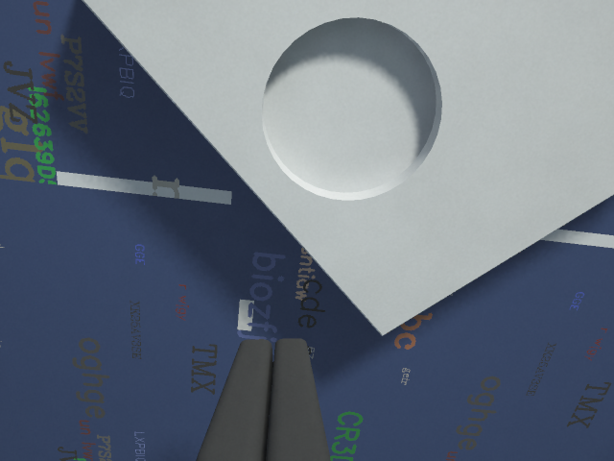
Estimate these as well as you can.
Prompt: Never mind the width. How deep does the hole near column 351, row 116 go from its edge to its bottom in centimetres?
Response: 0.6

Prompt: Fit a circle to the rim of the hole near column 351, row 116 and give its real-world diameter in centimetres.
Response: 4.4

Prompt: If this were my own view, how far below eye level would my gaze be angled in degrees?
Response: 65

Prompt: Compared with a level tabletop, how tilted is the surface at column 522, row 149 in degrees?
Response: 0

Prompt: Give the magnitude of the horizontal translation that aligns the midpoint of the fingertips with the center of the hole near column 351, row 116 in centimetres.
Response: 5.2

